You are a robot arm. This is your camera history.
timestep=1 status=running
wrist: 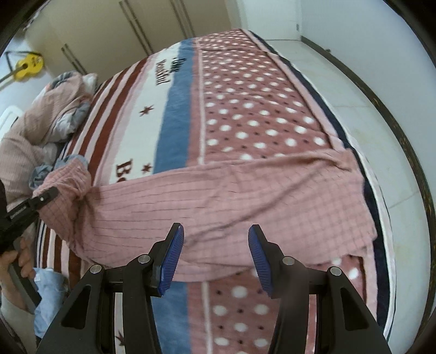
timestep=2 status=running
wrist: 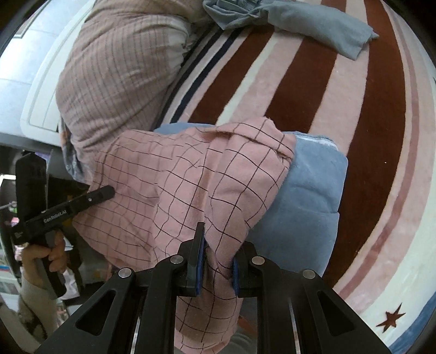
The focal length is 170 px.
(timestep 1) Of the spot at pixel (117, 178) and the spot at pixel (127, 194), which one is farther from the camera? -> The spot at pixel (117, 178)
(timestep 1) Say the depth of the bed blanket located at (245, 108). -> Approx. 34.3 cm
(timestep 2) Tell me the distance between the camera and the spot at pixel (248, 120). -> Approx. 11.5 cm
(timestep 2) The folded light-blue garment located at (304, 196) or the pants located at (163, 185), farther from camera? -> The pants
